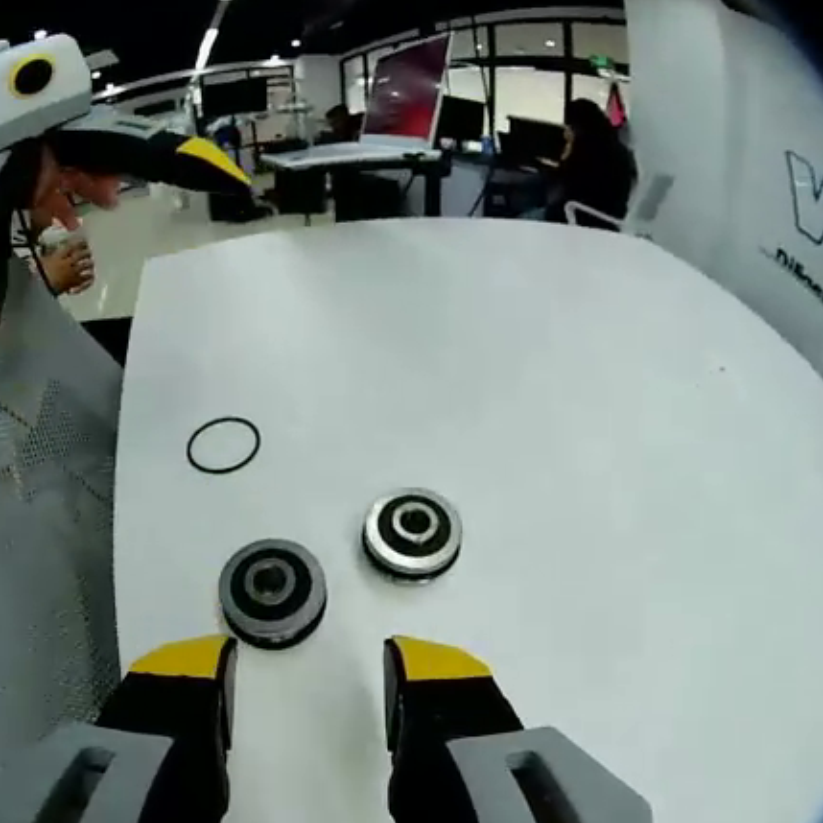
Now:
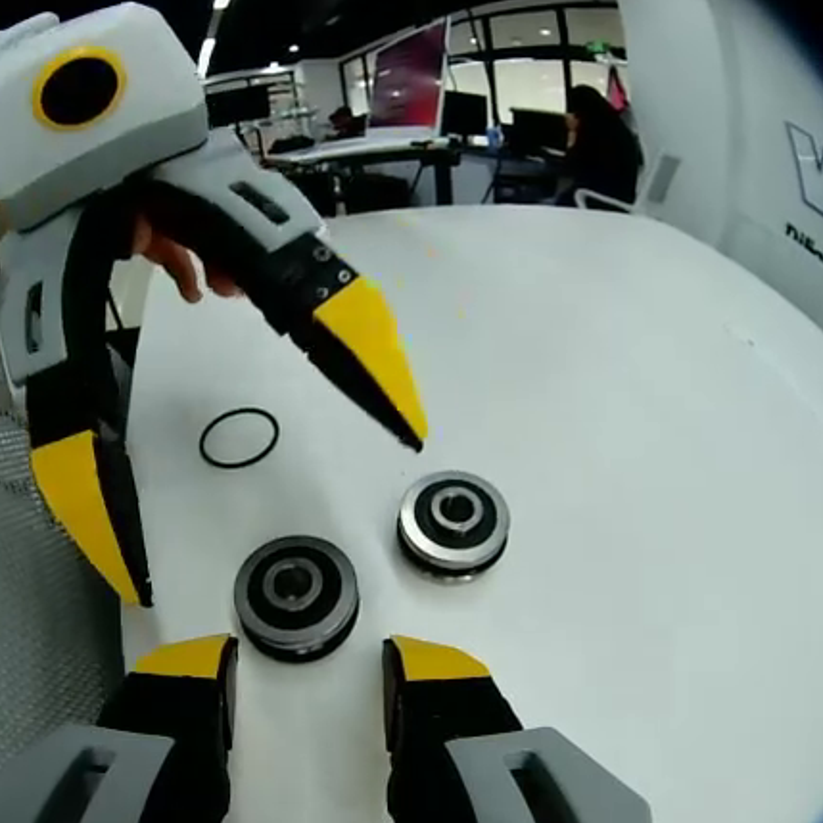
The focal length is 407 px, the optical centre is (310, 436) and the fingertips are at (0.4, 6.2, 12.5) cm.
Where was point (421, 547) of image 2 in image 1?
[383, 554]
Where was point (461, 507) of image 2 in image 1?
[418, 520]
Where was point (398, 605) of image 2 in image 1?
[361, 602]
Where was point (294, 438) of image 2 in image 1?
[274, 447]
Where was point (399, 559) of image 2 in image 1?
[364, 563]
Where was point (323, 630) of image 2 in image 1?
[296, 621]
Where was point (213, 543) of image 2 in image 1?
[200, 543]
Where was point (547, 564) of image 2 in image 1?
[499, 572]
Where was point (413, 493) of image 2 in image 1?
[378, 506]
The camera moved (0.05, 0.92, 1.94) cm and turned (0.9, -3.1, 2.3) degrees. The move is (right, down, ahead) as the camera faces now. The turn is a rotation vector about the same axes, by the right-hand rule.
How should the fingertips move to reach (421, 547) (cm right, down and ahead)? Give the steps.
Same point in image 1: (383, 554)
Lens distortion: too large to triangulate
Depth by eye ≈ 13.1 cm
Right of the camera ≈ 3.8 cm
Down from the camera ≈ 3.8 cm
Offset = (right, down, depth) − fingertips = (3.8, 3.8, 13.1) − (0.4, 6.2, 12.5) = (3.4, -2.4, 0.6) cm
Between the fingers? no
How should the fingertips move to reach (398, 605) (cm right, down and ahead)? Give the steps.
Same point in image 1: (361, 602)
Lens distortion: small
Corrected for the turn = (361, 602) rotated by (-0.9, 3.1, -2.3) degrees = (391, 608)
Shift in x = 391 − 398 = -7 px, too small to triangulate
Depth by eye ≈ 13.5 cm
Right of the camera ≈ 3.1 cm
Down from the camera ≈ 6.1 cm
Offset = (right, down, depth) − fingertips = (3.1, 6.1, 13.5) − (0.4, 6.2, 12.5) = (2.7, -0.1, 1.0) cm
Between the fingers? maybe
